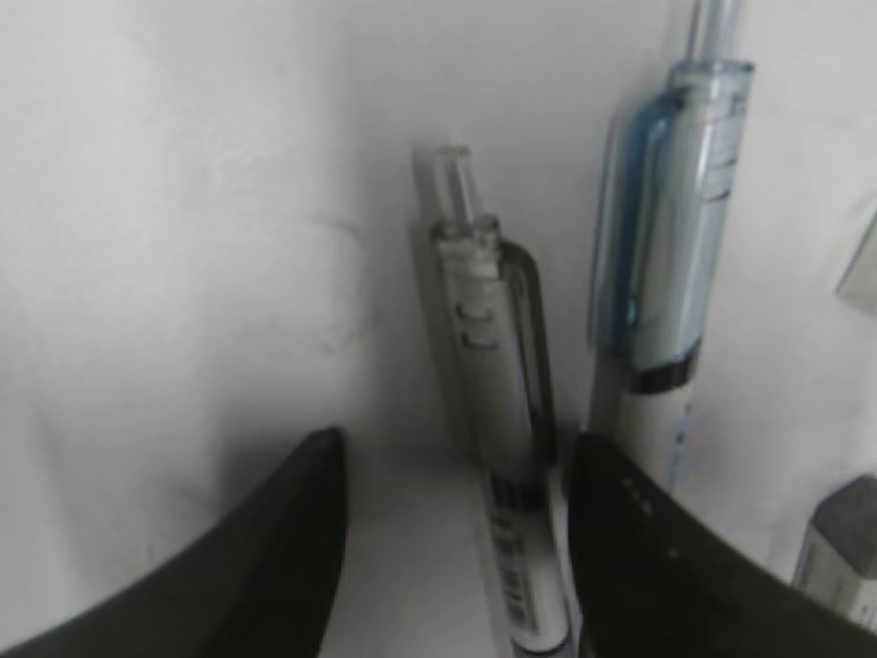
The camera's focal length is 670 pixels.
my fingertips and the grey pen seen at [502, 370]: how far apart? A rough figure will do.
My estimate: 0.03 m.
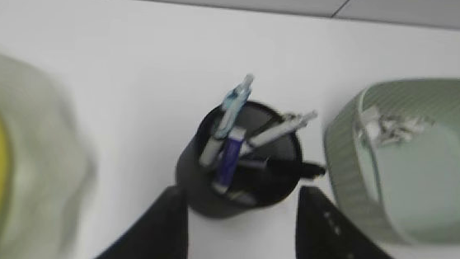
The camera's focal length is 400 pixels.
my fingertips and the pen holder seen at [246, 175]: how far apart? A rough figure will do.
My estimate: 0.20 m.
